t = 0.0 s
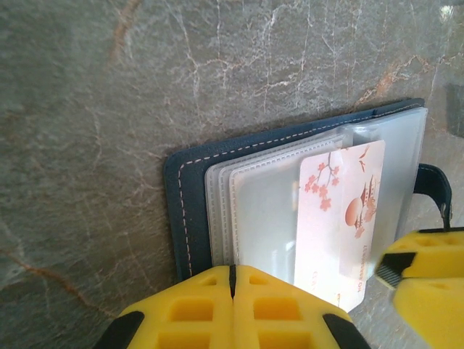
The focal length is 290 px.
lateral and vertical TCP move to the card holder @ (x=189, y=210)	left: 1 centimetre and up: 3 centimetres
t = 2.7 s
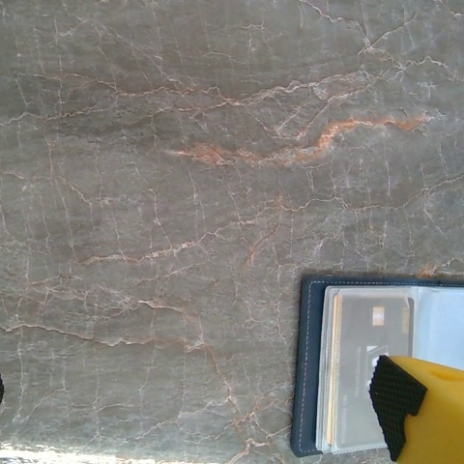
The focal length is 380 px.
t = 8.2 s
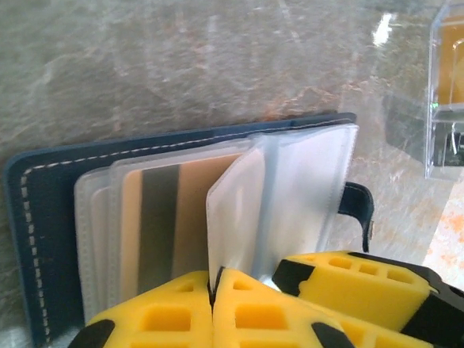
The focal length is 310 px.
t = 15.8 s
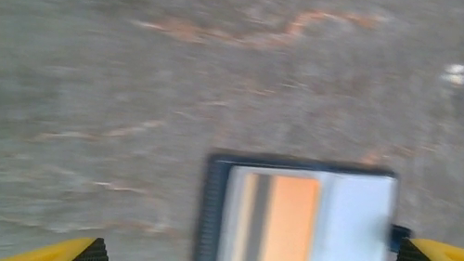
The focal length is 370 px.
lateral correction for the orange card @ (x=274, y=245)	right
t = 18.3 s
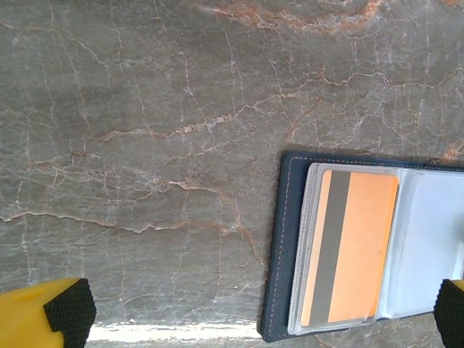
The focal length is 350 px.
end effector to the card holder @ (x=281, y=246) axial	8 centimetres
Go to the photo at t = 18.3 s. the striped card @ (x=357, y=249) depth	20 centimetres
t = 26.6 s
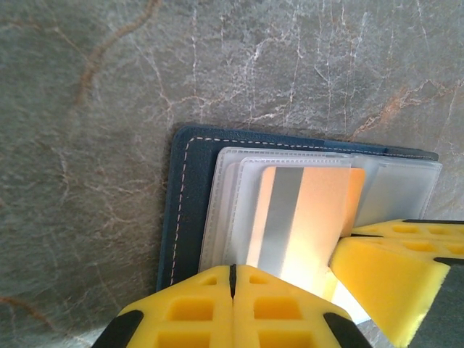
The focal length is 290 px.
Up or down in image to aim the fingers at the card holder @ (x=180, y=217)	up
